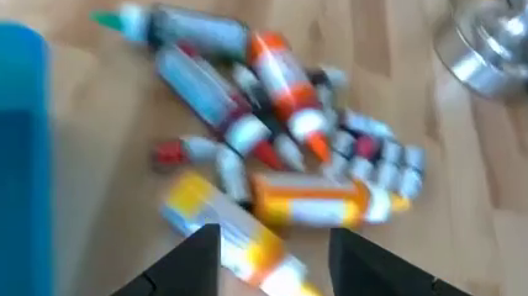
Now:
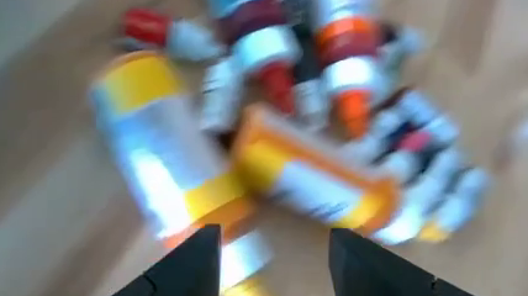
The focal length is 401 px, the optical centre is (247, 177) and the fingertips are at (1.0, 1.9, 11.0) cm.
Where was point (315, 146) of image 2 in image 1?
[305, 184]
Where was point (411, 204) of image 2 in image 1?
[379, 190]
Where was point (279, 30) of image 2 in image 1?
[250, 117]
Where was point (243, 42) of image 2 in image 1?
[230, 133]
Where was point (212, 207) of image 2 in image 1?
[262, 251]
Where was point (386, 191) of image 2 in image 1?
[360, 192]
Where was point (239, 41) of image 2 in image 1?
[229, 135]
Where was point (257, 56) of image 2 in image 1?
[244, 139]
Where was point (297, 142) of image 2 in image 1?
[294, 187]
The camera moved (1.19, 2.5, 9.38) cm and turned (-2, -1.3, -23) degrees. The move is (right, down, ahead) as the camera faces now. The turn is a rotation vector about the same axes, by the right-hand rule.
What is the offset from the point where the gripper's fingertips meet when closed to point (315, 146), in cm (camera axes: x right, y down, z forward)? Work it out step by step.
In image 1: (305, 184)
Lens distortion: small
Without the rotation = (305, 184) rotated by (2, 1.3, 23) degrees = (309, 194)
Shift in y = 194 − 146 = 48 px
Pixels from centre = 194 − 177 = 17 px
Depth = (focal length × move down − pixels from centre × move ahead) / shift = (401 × 2.5 − 17 × 9.38) / 48 = (1002.5 − 159.46) / 48 = 843.04 / 48 = 17.6 cm
Right of the camera = (x − centre x) × depth / focal length = (315 − 247) × 17.6 / 401 = 3.0 cm
Down from the camera = (y − centre y) × depth / focal length = (146 − 177) × 17.6 / 401 = -1.4 cm
Offset = (right, down, depth) − fingertips = (3.0, -1.4, 17.6) − (1.0, 1.9, 11.0) = (2.0, -3.3, 6.6) cm
Would closing now pinch that exact spot? no
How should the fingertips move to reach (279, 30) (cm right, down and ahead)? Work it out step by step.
In image 1: (250, 117)
Lens distortion: small
Without the rotation = (250, 117) rotated by (2, 1.3, 23) degrees = (285, 111)
Shift in y = 111 − 30 = 81 px
Pixels from centre = 111 − 177 = -66 px
Depth = (focal length × move down − pixels from centre × move ahead) / shift = (401 × 2.5 − (-66) × 9.38) / 81 = (1002.5 − (-619.08)) / 81 = 1621.58 / 81 = 20.0 cm
Right of the camera = (x − centre x) × depth / focal length = (279 − 247) × 20.0 / 401 = 1.6 cm
Down from the camera = (y − centre y) × depth / focal length = (30 − 177) × 20.0 / 401 = -7.3 cm
Offset = (right, down, depth) − fingertips = (1.6, -7.3, 20.0) − (1.0, 1.9, 11.0) = (0.6, -9.2, 9.0) cm
Would closing now pinch that exact spot? no
